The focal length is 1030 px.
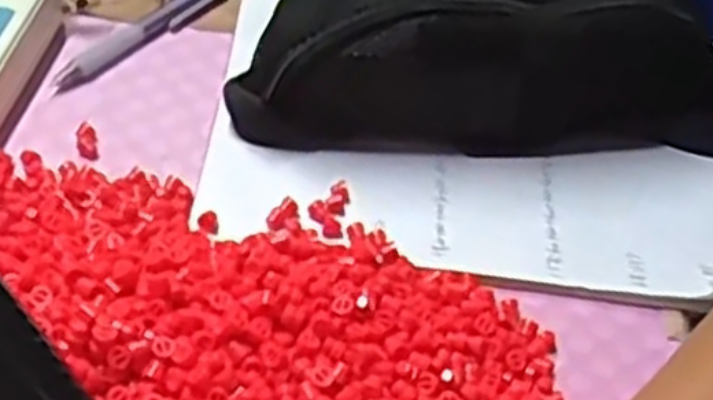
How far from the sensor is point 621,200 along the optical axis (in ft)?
1.858

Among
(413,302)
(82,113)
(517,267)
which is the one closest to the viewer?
(413,302)

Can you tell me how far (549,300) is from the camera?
514 millimetres

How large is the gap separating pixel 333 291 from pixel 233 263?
49mm

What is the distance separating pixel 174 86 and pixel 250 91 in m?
0.069

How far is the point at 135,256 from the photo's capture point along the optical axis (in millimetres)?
463

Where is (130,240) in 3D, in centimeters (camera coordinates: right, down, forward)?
(-10.5, 1.9, 47.8)

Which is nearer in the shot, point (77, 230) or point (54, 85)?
point (77, 230)

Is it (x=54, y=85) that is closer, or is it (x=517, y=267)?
(x=517, y=267)

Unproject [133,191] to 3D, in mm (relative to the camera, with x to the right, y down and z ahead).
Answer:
(-114, -4, 526)

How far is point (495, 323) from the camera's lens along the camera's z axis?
0.478 meters

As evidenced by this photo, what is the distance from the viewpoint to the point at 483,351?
0.467 meters

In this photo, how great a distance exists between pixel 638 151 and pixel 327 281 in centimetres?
23.2

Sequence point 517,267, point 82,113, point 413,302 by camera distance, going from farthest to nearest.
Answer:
point 82,113
point 517,267
point 413,302

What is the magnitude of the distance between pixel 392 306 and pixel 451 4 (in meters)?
0.168

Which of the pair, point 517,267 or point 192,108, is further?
point 192,108

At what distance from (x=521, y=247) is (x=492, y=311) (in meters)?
0.058

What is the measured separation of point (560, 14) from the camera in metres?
0.551

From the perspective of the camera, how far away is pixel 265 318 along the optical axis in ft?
1.430

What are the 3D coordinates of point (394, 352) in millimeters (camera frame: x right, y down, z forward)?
(16, 66, 439)

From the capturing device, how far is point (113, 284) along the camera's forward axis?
0.445 m

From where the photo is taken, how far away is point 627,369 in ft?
1.622

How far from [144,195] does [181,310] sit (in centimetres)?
10.7
